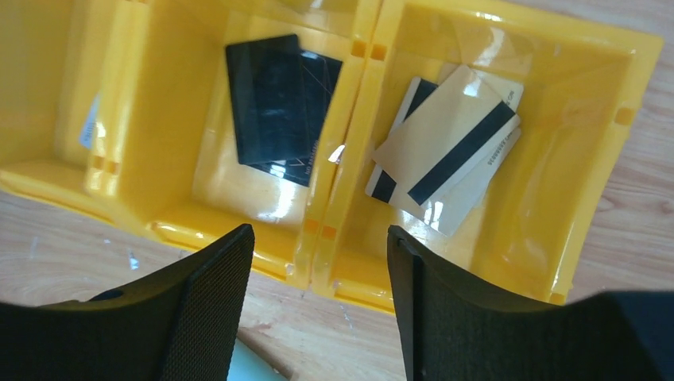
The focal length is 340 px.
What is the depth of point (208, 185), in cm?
25.4
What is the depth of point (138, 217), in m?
0.204
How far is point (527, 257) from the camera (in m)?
0.179
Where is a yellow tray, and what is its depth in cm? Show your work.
Position in the image: (581, 63)
Opposite edges: (348, 129), (600, 195)
Span in pixels = sqrt((600 - 348)**2 + (195 - 129)**2) = 260 px
Actual span ~ 11.7 cm
Depth = focal length * actual span / span in pixels = 340 * 11.7 / 260 = 15.3 cm
